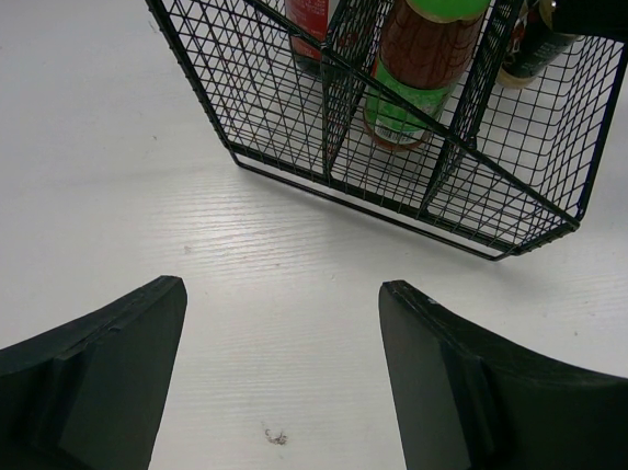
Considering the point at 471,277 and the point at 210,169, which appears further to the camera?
the point at 210,169

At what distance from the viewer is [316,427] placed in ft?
1.019

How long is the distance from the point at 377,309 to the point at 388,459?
0.349 feet

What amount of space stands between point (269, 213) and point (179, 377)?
14.6cm

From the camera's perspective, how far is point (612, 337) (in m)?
0.320

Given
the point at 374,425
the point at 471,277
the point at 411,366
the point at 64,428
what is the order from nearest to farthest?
the point at 64,428 < the point at 411,366 < the point at 374,425 < the point at 471,277

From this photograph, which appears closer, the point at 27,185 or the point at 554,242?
the point at 554,242

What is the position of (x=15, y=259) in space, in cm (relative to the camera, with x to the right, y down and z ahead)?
(-25.1, 2.0, 34.6)

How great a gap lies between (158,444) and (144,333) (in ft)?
0.816

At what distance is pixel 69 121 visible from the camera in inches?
14.80

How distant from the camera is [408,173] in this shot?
0.349m

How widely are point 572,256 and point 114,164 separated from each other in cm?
38.2

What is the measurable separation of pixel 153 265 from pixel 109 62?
0.200 meters

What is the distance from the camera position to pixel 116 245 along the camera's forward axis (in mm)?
347

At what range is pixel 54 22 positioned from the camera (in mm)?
402

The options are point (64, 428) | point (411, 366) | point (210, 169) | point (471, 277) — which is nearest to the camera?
point (64, 428)

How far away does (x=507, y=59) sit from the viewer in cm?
30.7

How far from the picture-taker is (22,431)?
61mm

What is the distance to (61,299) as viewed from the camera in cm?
33.7

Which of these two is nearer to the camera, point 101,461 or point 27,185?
point 101,461

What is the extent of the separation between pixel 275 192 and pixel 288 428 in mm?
183

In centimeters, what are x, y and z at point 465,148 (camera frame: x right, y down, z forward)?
(6.8, -3.9, 19.5)

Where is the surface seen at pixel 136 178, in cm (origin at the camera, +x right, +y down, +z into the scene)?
(-15.2, -4.9, 36.1)
